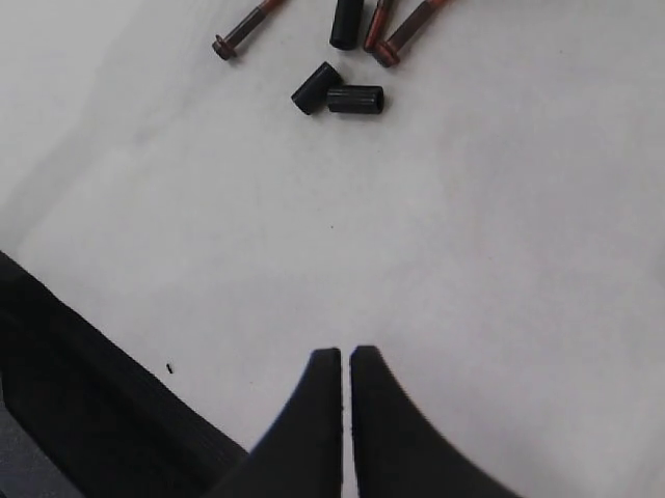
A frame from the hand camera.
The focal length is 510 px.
The point at (337, 340) has a depth from the camera of 32.6 cm.
Of the point at (617, 431) and the point at (442, 311), the one with the larger depth is the point at (442, 311).
The estimated distance from the point at (588, 326) to the point at (96, 349) is 36.2 cm.
The range from the camera to the point at (413, 350) is 30.4 cm.
Looking through the camera, the point at (588, 326) is about 26.7 cm away.
Of the point at (559, 367) and the point at (96, 349), nearest the camera position is the point at (559, 367).
